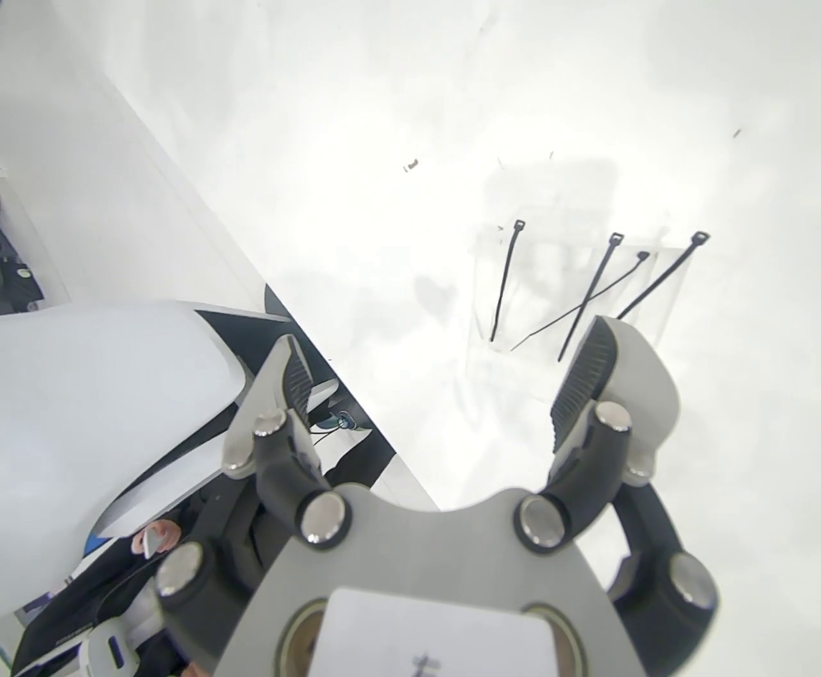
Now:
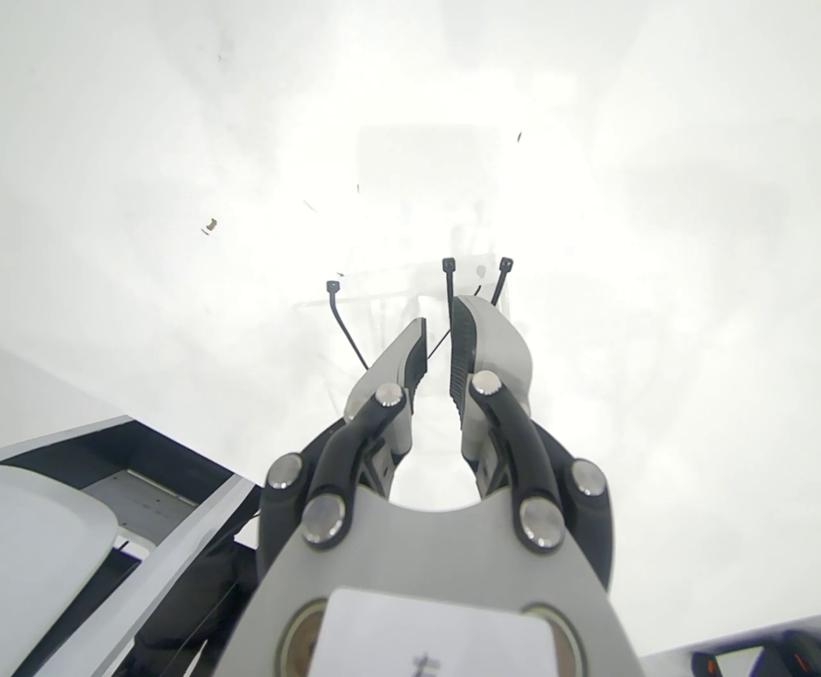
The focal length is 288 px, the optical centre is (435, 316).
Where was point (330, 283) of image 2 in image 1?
[511, 226]
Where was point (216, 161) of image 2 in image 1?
[438, 114]
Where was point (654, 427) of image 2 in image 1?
[774, 470]
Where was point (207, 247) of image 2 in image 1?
[401, 182]
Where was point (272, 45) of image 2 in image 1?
[527, 23]
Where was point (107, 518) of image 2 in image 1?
[241, 377]
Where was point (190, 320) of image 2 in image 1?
[360, 240]
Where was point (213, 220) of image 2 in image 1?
[415, 161]
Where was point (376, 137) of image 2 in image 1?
[586, 111]
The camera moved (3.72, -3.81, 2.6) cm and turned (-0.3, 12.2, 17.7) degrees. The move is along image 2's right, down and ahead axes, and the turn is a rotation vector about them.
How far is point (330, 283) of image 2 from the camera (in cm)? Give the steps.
Match in image 1: (511, 226)
Lens distortion: small
Without the rotation = (511, 226) rotated by (0.3, -12.2, -17.7) degrees = (419, 217)
Disparity in x = 419 - 330 = 89 px
Pixels from centre = 419 - 435 = -16 px
Depth = (focal length * move right - pixels from centre * move ahead) / disparity = (288 * 3.72 - (-16) * 2.6) / 89 = (1071.36 - (-41.6)) / 89 = 1112.96 / 89 = 12.5 cm
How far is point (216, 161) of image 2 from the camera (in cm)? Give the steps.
Match in image 1: (438, 114)
Lens distortion: small
Without the rotation = (438, 114) rotated by (0.3, -12.2, -17.7) degrees = (311, 121)
Disparity in x = 311 - 216 = 95 px
Pixels from centre = 311 - 435 = -124 px
Depth = (focal length * move right - pixels from centre * move ahead) / disparity = (288 * 3.72 - (-124) * 2.6) / 95 = (1071.36 - (-322.4)) / 95 = 1393.76 / 95 = 14.7 cm
